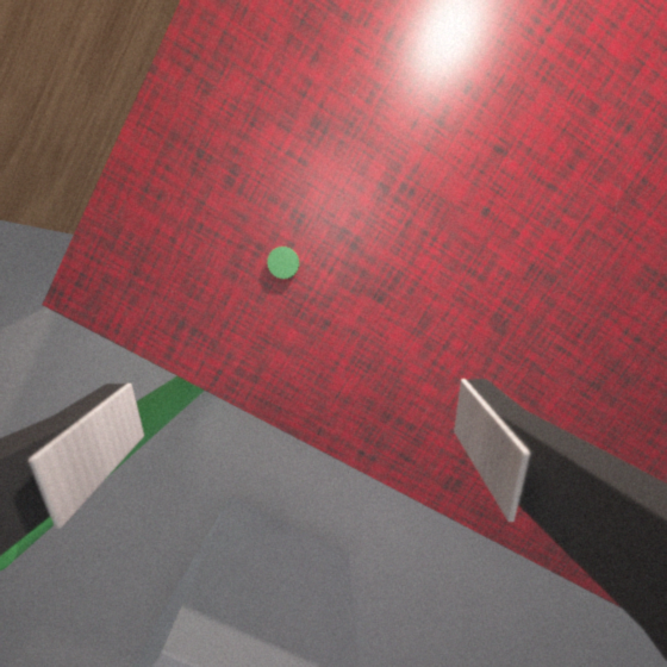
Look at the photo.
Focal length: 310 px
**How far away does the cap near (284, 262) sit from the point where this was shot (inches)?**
Approximately 13.6 in.

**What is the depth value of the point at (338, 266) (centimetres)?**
Approximately 36.2 cm.

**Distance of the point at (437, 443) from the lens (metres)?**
Approximately 0.400 m.

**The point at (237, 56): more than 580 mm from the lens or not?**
No.

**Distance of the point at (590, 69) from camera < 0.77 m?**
Yes.

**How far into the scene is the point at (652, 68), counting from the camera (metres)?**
Approximately 0.341 m.

